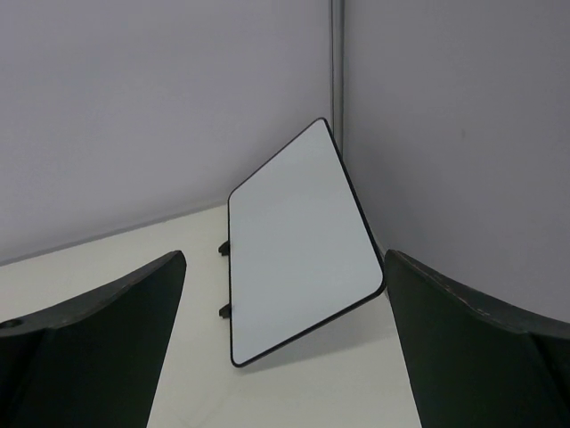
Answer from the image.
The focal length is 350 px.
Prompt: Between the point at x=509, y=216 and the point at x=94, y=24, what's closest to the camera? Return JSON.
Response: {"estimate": "point at x=509, y=216"}

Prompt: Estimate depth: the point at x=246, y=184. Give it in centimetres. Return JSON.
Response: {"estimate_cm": 78.4}

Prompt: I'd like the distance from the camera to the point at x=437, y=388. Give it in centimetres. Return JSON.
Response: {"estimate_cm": 10.0}

